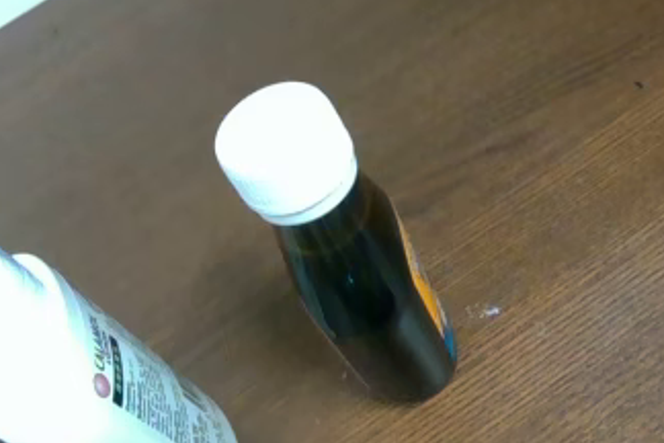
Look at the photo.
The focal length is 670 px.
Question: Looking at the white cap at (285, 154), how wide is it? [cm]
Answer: To grasp the white cap at (285, 154), the gripper must open about 3 centimeters.

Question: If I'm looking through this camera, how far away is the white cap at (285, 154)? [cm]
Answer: The white cap at (285, 154) has a depth from the camera of 15 centimeters.

